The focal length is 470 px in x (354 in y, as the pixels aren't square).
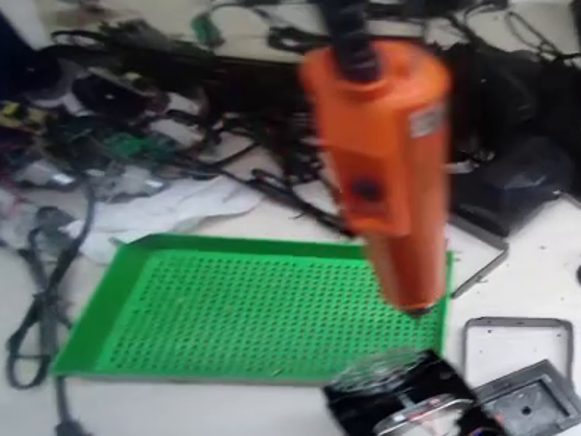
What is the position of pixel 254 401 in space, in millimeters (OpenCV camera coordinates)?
(-33, 168, 364)

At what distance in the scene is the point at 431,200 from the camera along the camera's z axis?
17.1 centimetres

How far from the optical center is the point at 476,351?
34.2cm

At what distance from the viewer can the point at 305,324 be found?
403 millimetres

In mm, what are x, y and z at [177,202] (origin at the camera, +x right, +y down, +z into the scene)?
(-87, -12, 526)

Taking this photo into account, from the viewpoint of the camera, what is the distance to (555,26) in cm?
67.4

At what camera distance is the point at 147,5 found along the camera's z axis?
2.604 feet

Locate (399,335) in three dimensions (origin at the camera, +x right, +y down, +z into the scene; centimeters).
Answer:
(6.9, 11.6, 37.2)

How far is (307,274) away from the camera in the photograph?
1.456 feet

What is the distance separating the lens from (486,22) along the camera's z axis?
2.204ft

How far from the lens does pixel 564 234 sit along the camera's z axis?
15.92 inches

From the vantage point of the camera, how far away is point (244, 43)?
0.680 m

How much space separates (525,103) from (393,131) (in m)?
0.397
